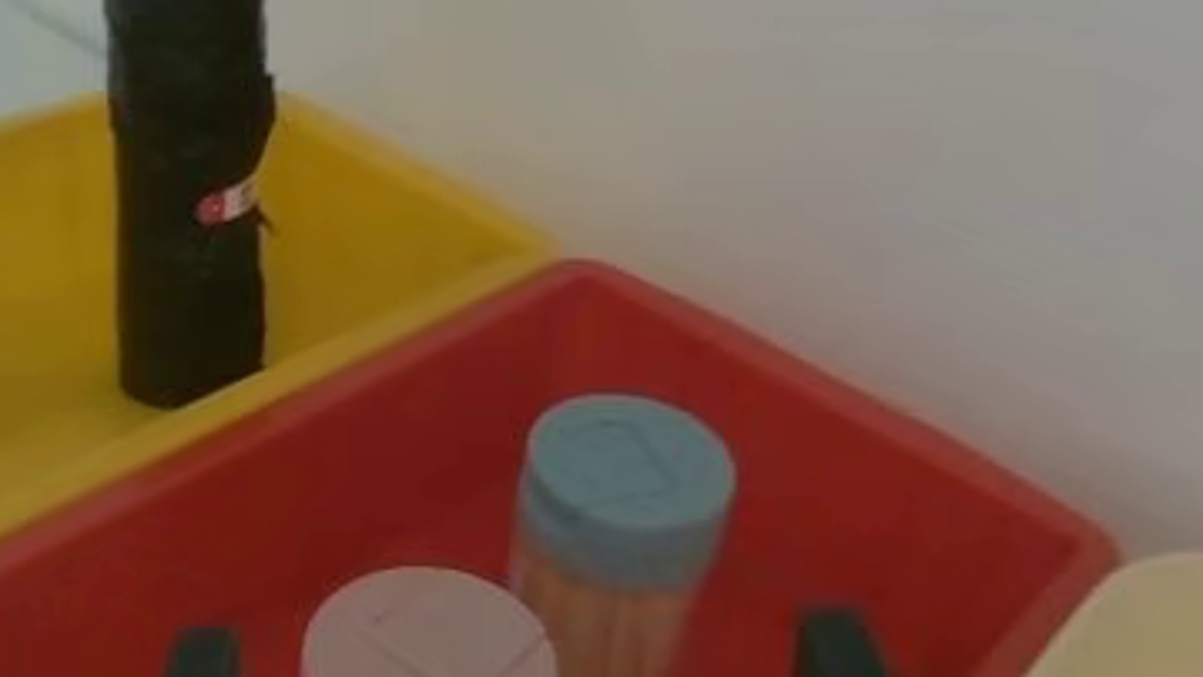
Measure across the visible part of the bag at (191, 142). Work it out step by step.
Actual size ≈ 4.5 cm
Edges: (116, 145), (270, 139)
Apparent size = √((270 − 116)² + (145 − 139)²) = 154 px
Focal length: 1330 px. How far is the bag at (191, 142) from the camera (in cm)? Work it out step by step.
Distance = focal length × actual size ÷ apparent size = 1330 × 4.5 ÷ 154 = 38.9 cm
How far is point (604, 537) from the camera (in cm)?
29.7
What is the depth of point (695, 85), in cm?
43.4
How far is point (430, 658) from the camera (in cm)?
25.5
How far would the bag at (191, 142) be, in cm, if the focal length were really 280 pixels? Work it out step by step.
Distance = focal length × actual size ÷ apparent size = 280 × 4.5 ÷ 154 = 8.2 cm
